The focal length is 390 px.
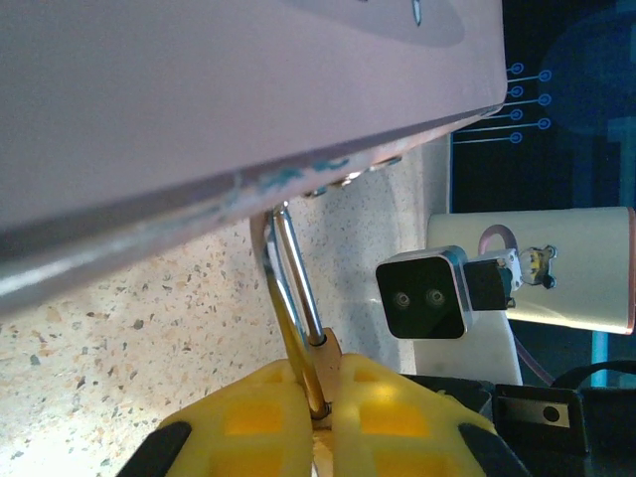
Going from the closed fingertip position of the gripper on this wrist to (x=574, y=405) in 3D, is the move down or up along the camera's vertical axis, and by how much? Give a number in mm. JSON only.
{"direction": "down", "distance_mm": 34}

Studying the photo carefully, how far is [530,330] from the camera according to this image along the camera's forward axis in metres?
0.621

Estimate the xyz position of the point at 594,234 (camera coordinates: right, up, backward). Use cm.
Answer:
(28.0, 0.4, -38.7)

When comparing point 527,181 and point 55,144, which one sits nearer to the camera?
point 55,144

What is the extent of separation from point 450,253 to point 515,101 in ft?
1.805

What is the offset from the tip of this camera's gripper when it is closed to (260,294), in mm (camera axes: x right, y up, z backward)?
(-28, 7, -91)

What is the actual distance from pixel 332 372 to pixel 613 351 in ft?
2.197

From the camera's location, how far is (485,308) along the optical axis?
0.590ft

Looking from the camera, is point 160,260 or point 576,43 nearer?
point 160,260

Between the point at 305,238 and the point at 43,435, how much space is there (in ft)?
0.476

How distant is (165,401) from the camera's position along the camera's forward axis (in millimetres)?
137

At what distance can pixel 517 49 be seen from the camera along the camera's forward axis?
61.1 centimetres

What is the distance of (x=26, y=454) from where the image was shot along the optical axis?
9.9cm

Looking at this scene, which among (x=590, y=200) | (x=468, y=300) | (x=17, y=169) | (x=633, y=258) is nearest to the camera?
(x=17, y=169)

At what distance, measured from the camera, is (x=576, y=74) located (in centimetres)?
57.4

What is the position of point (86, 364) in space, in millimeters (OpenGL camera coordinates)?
(-67, -37, -112)

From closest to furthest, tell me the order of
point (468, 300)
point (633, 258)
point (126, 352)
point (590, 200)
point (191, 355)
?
1. point (126, 352)
2. point (191, 355)
3. point (468, 300)
4. point (633, 258)
5. point (590, 200)

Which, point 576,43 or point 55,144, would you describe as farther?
point 576,43

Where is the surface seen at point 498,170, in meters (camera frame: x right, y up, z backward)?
(0.295, 0.111, -0.629)

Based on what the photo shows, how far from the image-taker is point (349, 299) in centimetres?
27.5

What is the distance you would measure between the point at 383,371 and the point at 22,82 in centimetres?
7.5

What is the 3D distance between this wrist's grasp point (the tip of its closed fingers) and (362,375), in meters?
0.017

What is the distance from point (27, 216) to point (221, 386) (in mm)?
142

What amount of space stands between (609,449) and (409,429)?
186mm

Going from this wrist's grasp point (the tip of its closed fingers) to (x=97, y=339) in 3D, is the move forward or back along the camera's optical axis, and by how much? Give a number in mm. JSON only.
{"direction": "forward", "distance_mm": 21}

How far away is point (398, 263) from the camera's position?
19.0 centimetres

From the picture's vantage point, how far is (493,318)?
7.31 inches
